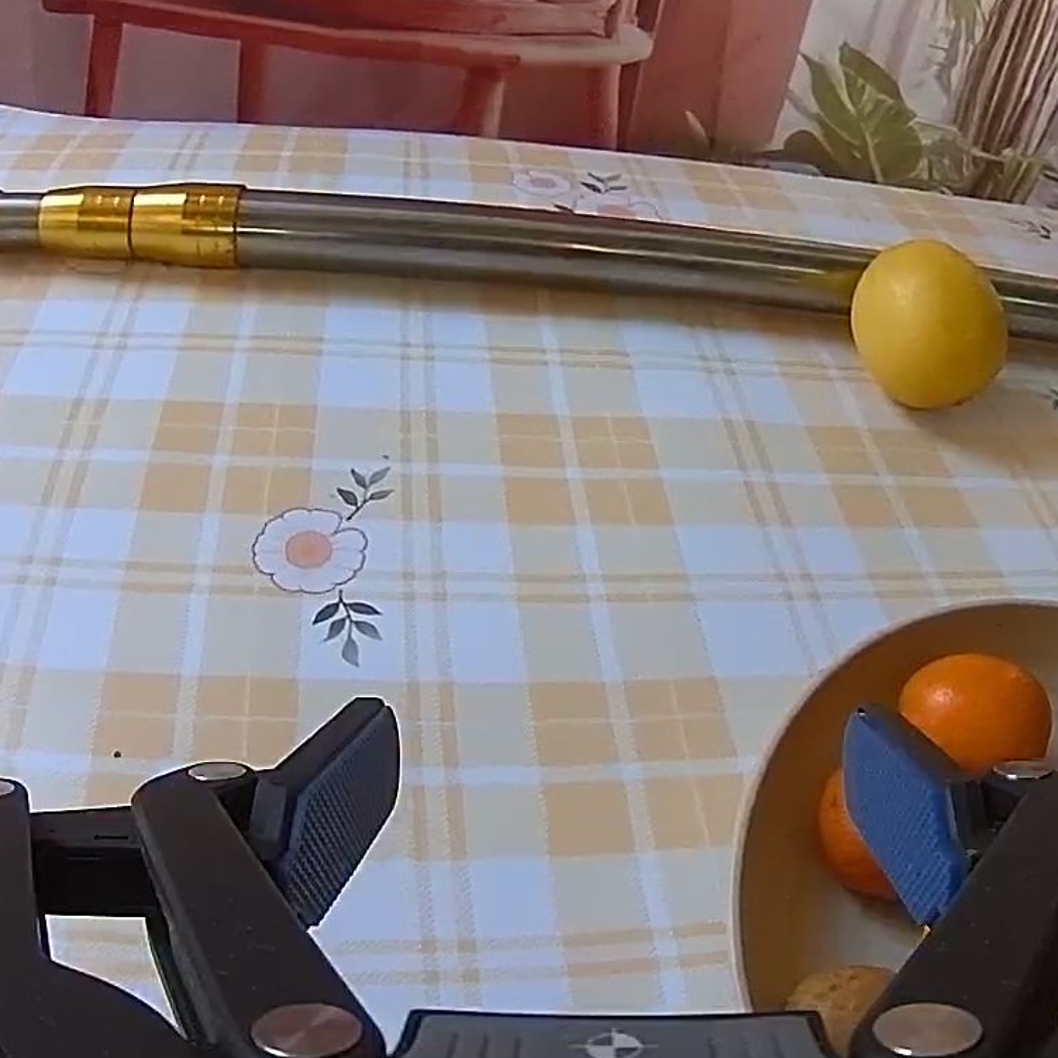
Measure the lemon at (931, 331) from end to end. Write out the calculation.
True size ~ 6.1 cm
Opposite edges: (902, 243), (956, 406)
Size in pixels = sqrt((956 - 902)**2 + (406 - 243)**2) = 172 px
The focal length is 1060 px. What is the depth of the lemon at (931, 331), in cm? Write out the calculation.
Distance = focal length * true size / size in pixels = 1060 * 6.1 / 172 = 37.6 cm
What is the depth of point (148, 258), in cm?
35.7
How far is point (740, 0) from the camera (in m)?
0.734
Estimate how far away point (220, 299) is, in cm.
35.3
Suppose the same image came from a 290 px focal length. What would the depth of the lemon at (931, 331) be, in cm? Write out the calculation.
Distance = focal length * true size / size in pixels = 290 * 6.1 / 172 = 10.3 cm
